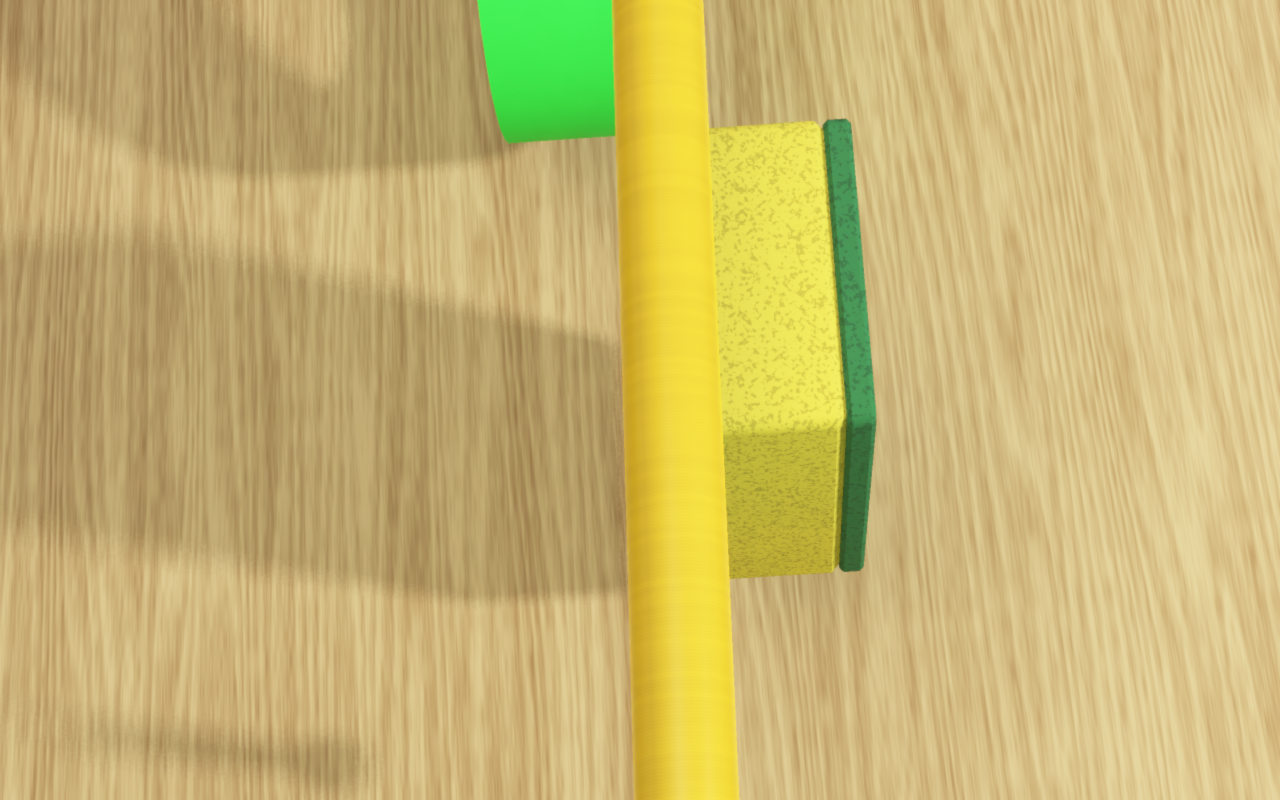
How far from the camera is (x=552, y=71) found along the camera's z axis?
559 millimetres

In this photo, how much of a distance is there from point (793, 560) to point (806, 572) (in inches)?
0.44

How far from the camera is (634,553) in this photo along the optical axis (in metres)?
0.396

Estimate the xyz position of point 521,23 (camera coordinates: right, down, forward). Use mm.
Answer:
(-29, -93, 549)

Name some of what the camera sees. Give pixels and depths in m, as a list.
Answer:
- sponge (792, 348): 0.460 m

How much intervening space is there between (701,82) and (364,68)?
271 mm

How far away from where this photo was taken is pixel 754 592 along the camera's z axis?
61.3 cm

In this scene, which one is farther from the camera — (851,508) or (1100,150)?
(1100,150)

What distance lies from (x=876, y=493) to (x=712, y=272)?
0.706 feet

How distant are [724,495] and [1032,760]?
22.1 centimetres

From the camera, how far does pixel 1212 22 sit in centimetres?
66.8

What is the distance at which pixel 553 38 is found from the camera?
552mm

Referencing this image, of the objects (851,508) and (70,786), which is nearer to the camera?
(851,508)

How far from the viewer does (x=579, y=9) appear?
1.794 ft

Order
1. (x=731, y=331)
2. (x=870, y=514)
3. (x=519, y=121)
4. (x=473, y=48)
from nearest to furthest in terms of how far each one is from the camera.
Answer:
(x=731, y=331) < (x=519, y=121) < (x=870, y=514) < (x=473, y=48)

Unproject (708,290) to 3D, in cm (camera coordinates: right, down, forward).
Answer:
(1.3, -2.0, 41.4)

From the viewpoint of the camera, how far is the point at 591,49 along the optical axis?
0.554 metres

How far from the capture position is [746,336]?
18.16 inches
